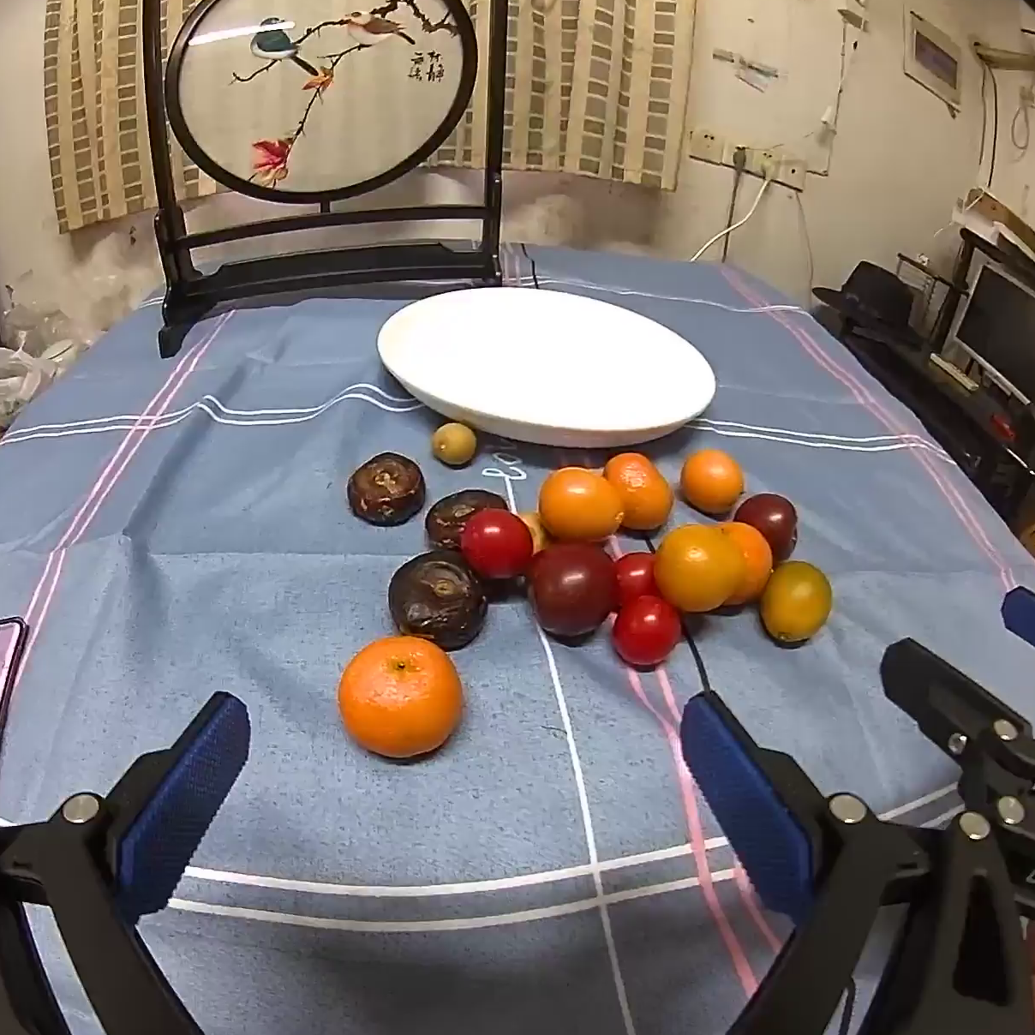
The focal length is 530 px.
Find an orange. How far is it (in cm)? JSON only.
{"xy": [402, 689], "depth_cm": 17.4}
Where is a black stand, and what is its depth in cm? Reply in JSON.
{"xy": [193, 290], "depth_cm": 47.2}
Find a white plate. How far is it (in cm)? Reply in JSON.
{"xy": [521, 364], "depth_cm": 40.4}
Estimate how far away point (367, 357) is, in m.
0.43
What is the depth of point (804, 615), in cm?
21.0
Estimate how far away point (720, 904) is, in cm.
14.0
